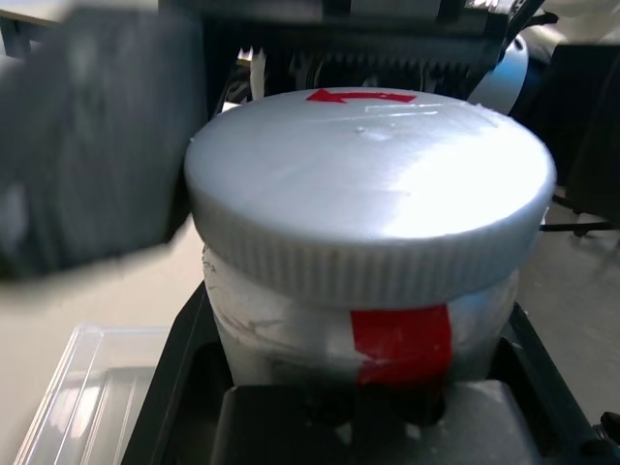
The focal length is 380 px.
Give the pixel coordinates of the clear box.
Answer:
[78, 388]

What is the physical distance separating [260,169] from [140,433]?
0.166 feet

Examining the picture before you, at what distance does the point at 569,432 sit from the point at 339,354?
0.135 feet

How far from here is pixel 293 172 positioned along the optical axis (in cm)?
6.5

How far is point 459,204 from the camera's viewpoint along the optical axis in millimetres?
58

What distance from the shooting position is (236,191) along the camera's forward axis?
6.2cm

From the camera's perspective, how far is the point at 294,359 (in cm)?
6.5

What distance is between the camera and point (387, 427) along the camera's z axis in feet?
0.181

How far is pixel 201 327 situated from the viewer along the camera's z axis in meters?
0.086

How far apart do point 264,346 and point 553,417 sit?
0.169 ft

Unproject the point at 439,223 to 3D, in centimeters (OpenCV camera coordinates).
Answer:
(1.8, -0.1, 5.5)

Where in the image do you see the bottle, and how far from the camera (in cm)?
[358,291], 5.6 cm

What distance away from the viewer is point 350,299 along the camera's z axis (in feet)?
0.187

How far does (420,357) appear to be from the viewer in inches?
2.42

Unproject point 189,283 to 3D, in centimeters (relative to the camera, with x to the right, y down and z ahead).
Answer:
(-10.3, 4.2, 30.5)

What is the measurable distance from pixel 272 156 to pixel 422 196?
28 mm
